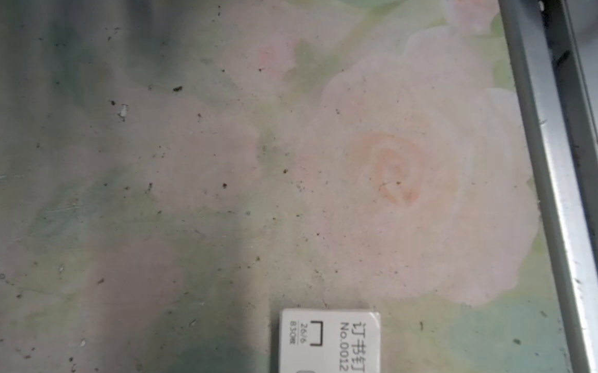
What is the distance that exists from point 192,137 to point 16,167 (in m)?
0.07

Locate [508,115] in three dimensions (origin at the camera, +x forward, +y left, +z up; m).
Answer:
(0.130, -0.077, 0.023)

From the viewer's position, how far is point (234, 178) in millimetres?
136

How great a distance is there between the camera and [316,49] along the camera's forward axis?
149 millimetres

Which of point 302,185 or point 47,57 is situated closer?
point 302,185

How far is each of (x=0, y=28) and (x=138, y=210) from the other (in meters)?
0.10

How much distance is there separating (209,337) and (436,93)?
118 mm

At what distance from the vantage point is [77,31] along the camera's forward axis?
0.17m

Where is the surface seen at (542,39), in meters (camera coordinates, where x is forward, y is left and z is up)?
(0.137, -0.092, 0.050)

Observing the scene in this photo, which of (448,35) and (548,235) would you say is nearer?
(548,235)

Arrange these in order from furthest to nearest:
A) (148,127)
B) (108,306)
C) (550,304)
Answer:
(148,127), (108,306), (550,304)

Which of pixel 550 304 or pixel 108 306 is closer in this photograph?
pixel 550 304

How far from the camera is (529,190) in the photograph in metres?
0.12

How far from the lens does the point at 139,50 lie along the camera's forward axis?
0.16m

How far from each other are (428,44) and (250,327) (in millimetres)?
120

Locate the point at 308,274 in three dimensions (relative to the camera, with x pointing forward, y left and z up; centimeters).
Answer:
(12.0, -0.3, -3.0)

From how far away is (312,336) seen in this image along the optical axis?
97 mm

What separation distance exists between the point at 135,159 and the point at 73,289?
0.166 feet

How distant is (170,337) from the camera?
4.71 inches

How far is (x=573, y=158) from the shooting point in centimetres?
12.2

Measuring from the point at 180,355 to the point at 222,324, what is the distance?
0.02 meters

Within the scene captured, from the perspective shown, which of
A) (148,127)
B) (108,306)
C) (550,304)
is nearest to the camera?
(550,304)

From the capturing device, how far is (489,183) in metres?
0.12
